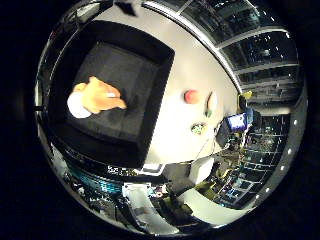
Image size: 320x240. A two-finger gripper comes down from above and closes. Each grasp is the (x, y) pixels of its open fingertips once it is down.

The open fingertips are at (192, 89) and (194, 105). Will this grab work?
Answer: Yes

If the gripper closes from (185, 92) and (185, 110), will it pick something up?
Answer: No

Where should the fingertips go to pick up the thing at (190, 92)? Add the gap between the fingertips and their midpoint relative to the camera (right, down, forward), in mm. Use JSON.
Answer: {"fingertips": [[191, 88], [193, 105]], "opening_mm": 90, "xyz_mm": [127, -16, 400]}

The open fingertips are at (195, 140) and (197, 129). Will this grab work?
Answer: No

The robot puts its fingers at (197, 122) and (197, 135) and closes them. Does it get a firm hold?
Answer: Yes

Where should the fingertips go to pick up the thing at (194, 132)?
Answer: [[199, 135], [200, 124]]

